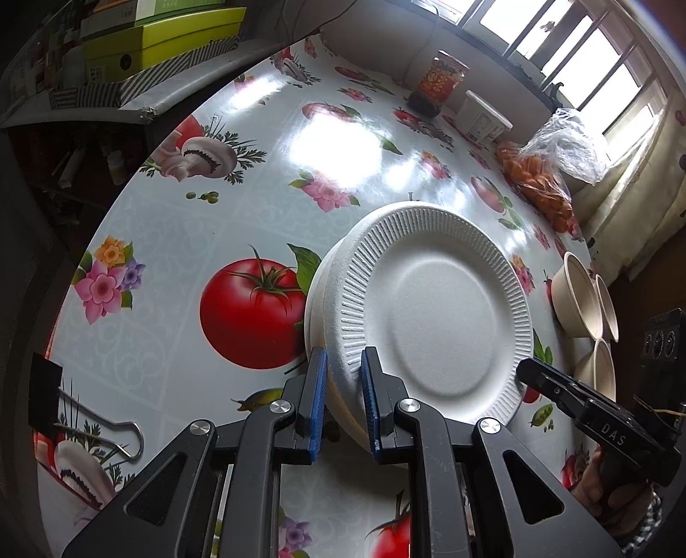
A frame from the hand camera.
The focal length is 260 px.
Compute the depth of the surface at [499, 383] in camera coordinates. The camera is 15.9 cm from the surface at [499, 383].
Depth estimate for the surface at [374, 184], please. Somewhere near 23.1 cm.
What's the straight distance from the surface at [499, 383] over to the surface at [374, 184]? Close to 20.0 cm.
Which one is less deep in the scene, the surface at [425, 152] or the surface at [431, 208]? The surface at [431, 208], it seems.
What distance separates the surface at [344, 355] from the camera? The camera is 12.2 cm from the surface at [344, 355].
Need to know if the surface at [391, 126] is further from the camera than the surface at [431, 398]. Write 1 for yes and 0 for no. 1
Straight-line distance, the surface at [344, 355] to the surface at [431, 208]? It's about 12.2 cm.
Estimate the true distance between the surface at [431, 398] and the surface at [391, 126]. Looks like 33.4 cm.
